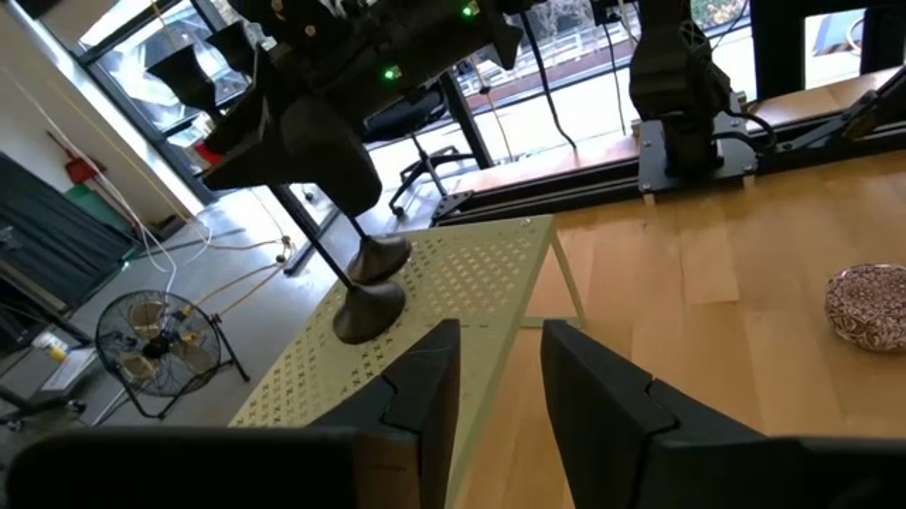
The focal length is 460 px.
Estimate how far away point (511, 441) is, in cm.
40.1
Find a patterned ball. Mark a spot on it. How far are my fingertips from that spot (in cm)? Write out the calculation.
Where the fingertips would meet: at (499, 339), depth ≈ 11.0 cm
Patterned ball: at (867, 290), depth ≈ 32.7 cm
Ahead = object depth - fingertip depth = 32.7 - 11.0 = 21.7 cm
Right of the fingertips ≈ 28.5 cm
Down from the fingertips ≈ 0.4 cm
Distance = √(ahead² + right² + down²) = √(21.7² + 28.5² + 0.4²) = 35.8 cm
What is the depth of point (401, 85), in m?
0.282
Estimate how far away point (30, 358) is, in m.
2.923
